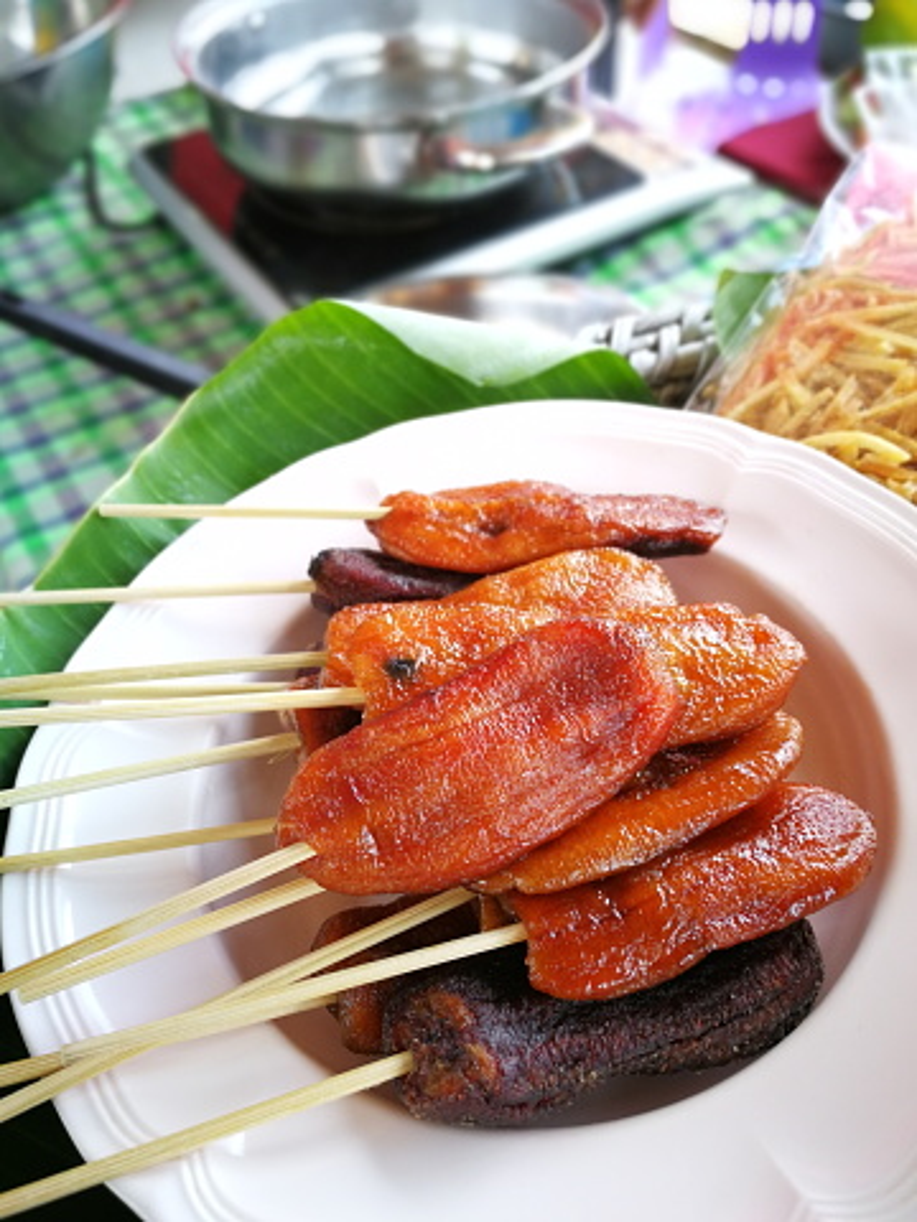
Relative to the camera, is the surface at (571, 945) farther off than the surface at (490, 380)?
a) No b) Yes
a) No
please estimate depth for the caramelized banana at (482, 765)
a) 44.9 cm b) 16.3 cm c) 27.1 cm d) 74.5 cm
a) 44.9 cm
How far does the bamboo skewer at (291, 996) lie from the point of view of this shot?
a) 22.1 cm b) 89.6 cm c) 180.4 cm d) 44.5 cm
d) 44.5 cm
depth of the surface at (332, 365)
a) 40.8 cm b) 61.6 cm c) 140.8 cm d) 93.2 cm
b) 61.6 cm
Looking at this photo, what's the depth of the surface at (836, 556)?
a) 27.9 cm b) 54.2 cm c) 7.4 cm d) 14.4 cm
b) 54.2 cm
